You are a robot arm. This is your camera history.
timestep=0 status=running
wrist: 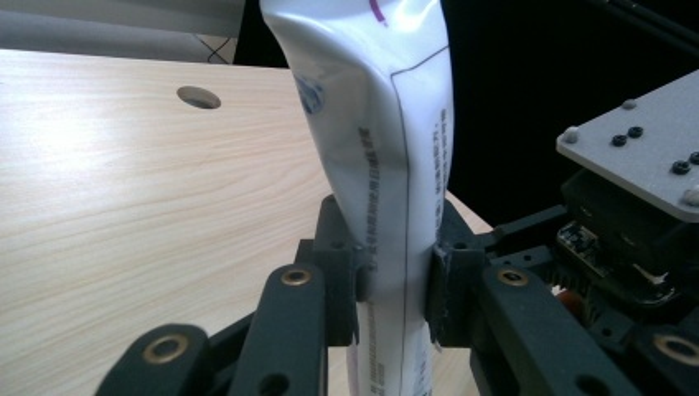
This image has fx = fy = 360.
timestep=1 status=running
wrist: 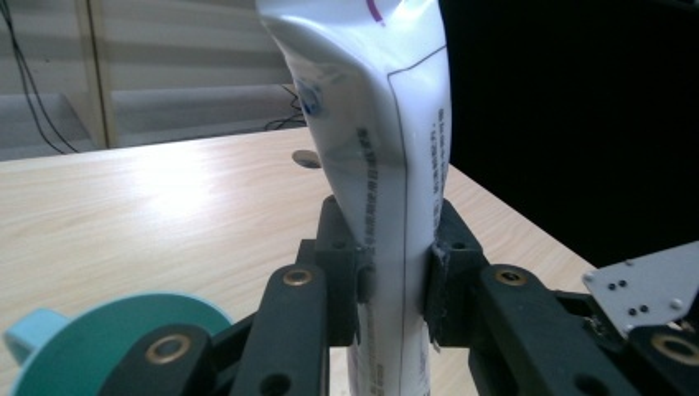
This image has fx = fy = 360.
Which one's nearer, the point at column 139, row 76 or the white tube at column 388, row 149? The white tube at column 388, row 149
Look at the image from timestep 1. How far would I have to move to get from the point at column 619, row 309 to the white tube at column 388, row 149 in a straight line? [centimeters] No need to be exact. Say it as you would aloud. Twenty-seven centimetres
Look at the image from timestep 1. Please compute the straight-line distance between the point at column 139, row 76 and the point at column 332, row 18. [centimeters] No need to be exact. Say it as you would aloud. One hundred fifty-one centimetres
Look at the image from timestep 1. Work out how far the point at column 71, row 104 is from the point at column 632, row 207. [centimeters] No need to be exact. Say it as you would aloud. One hundred eighty-eight centimetres
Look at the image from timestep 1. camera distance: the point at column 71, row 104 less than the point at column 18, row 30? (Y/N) N
